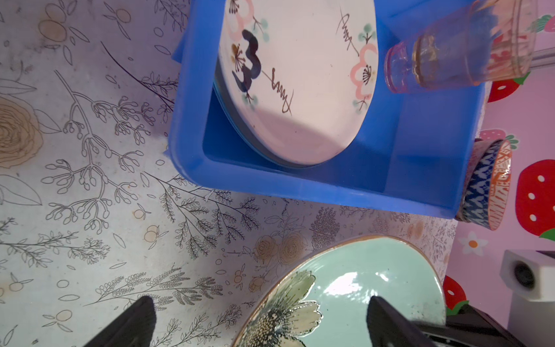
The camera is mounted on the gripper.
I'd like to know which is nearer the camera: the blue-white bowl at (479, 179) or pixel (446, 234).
I'd say the blue-white bowl at (479, 179).
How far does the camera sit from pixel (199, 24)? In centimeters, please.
I'd estimate 9.1 centimeters.
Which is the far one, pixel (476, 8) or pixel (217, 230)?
Pixel (476, 8) sits farther back.
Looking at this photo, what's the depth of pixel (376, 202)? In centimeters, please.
About 18.4 centimeters.
